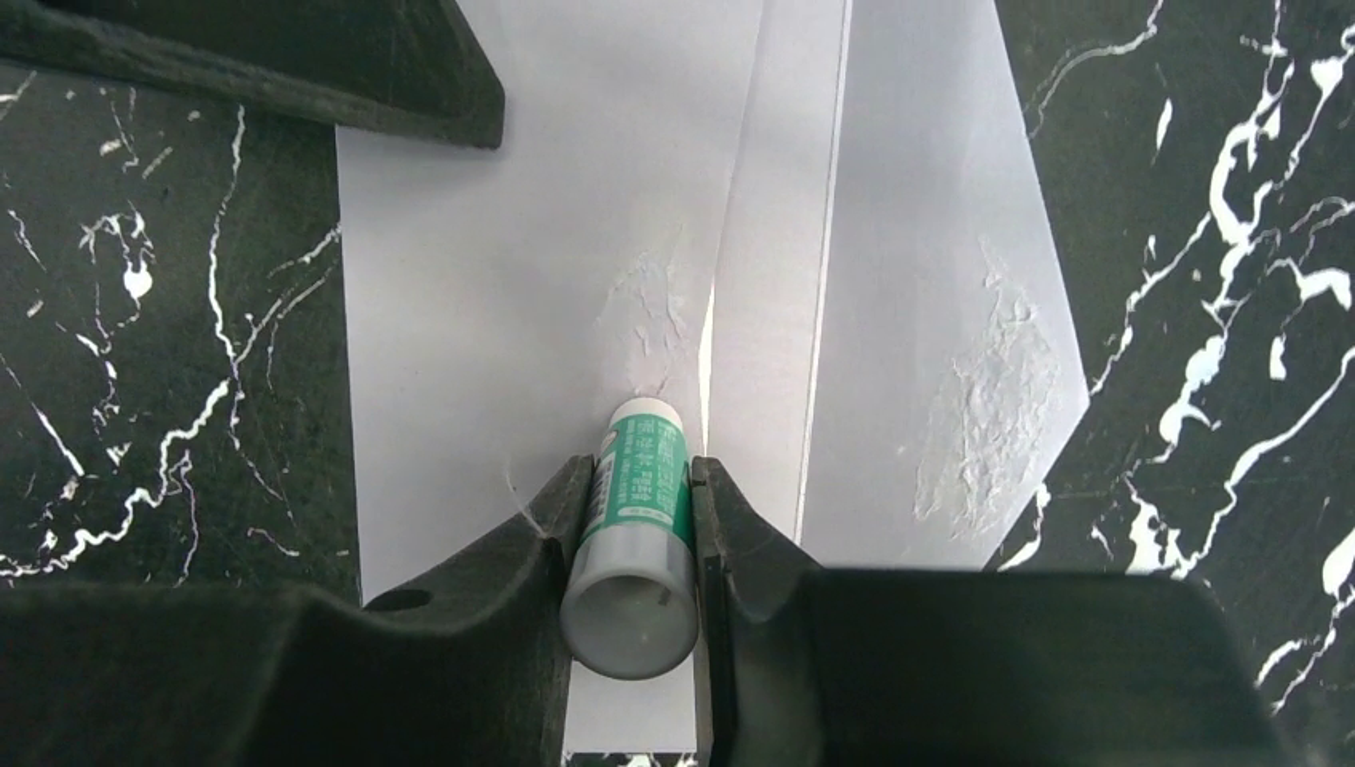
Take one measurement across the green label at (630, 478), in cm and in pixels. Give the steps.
True span ≈ 1.7 cm
Edge pixels: (595, 476), (688, 482)
Span in pixels = √((688 - 595)² + (482 - 476)²) = 93 px
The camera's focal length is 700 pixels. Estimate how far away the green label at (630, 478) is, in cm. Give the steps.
Distance from the camera = focal length × true span / span in pixels = 700 × 1.7 / 93 = 12.8 cm
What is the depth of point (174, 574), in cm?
17.0
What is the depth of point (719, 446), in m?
0.17
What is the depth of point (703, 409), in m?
0.17
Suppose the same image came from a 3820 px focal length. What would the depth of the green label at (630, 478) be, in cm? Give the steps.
Distance from the camera = focal length × true span / span in pixels = 3820 × 1.7 / 93 = 69.8 cm
